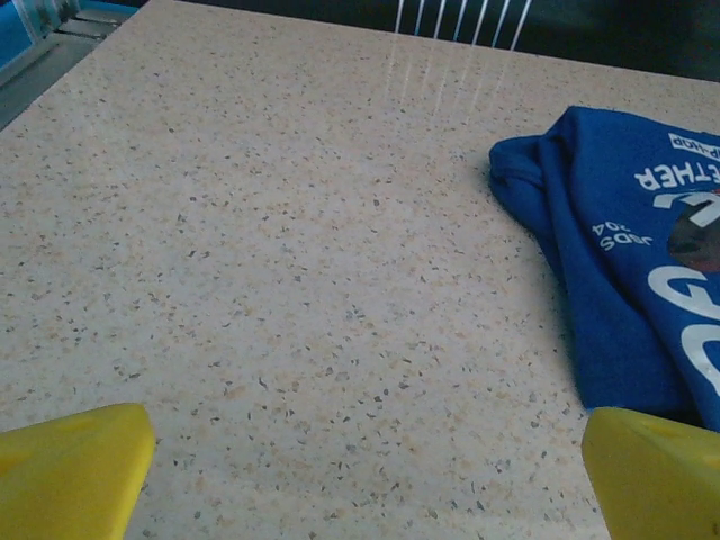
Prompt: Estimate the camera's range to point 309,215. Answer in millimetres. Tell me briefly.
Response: Around 234 mm.

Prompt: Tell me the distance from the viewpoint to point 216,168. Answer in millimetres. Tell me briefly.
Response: Maybe 250 mm.

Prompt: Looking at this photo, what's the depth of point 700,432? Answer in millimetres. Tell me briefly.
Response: Depth: 77 mm.

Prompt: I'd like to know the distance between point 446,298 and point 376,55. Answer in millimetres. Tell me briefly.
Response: About 255 mm.

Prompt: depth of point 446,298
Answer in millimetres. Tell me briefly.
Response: About 207 mm.

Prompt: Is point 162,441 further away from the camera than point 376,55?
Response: no

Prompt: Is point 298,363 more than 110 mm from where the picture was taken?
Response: yes

